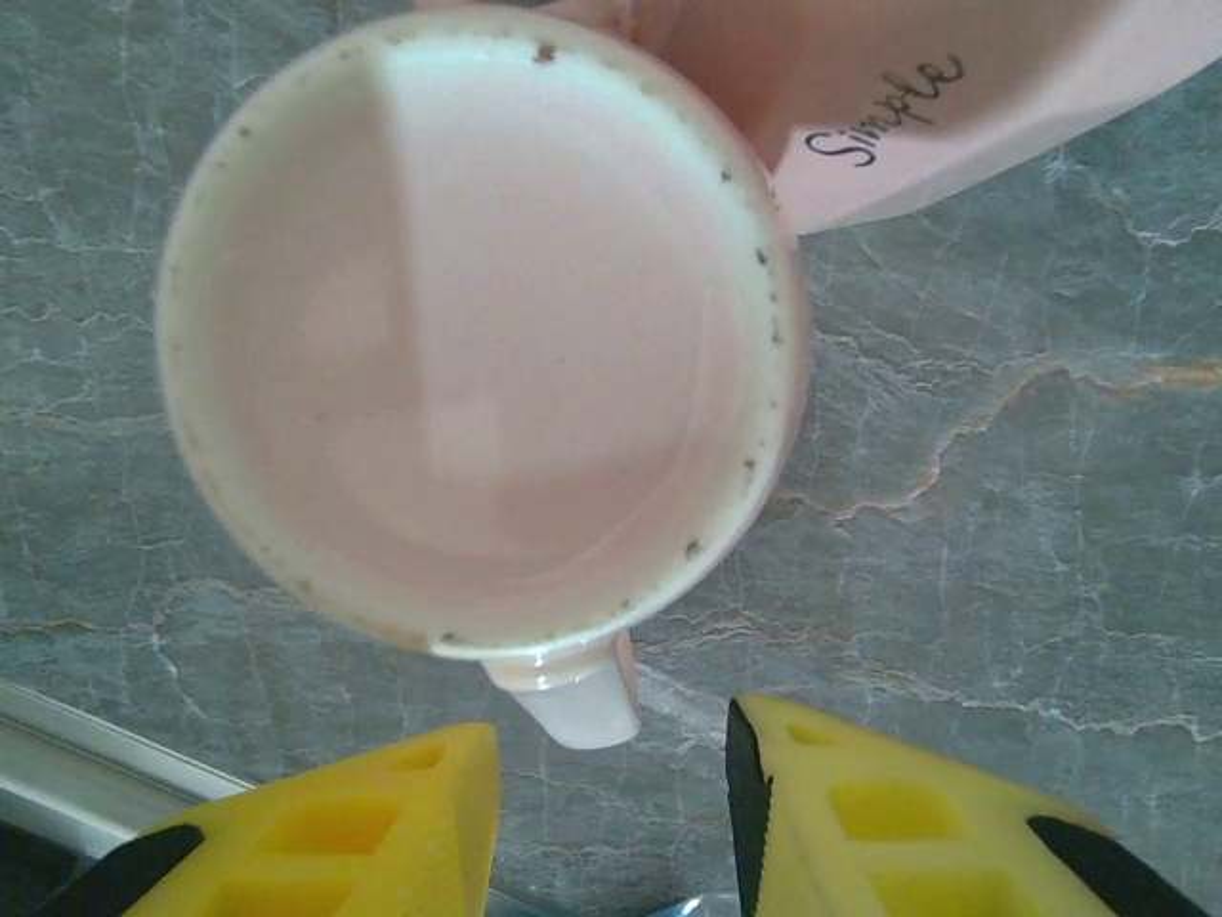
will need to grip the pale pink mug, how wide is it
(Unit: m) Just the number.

0.052

